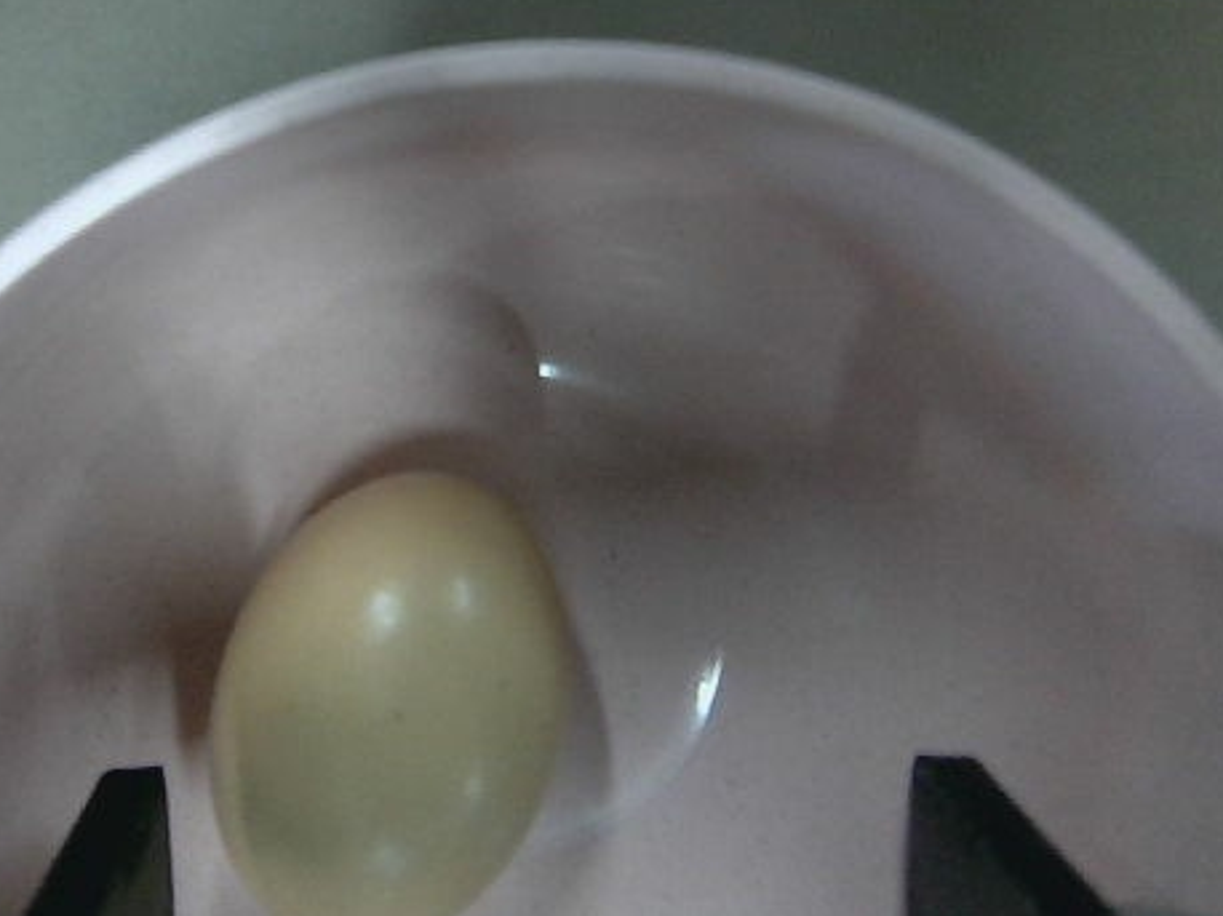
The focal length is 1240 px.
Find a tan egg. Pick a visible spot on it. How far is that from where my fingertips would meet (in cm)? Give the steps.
Where the fingertips would meet: pixel (530, 798), depth ≈ 16.0 cm
Tan egg: pixel (388, 698), depth ≈ 14.6 cm
Ahead = object depth − fingertip depth = 14.6 − 16.0 = -1.4 cm
Right of the fingertips ≈ -1.8 cm
Down from the fingertips ≈ -1.7 cm
Straight-line distance = √(ahead² + right² + down²) = √((-1.4)² + (-1.8)² + (-1.7)²) = 2.8 cm
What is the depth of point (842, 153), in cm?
10.8
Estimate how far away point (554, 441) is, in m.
0.17
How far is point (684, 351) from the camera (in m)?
0.16
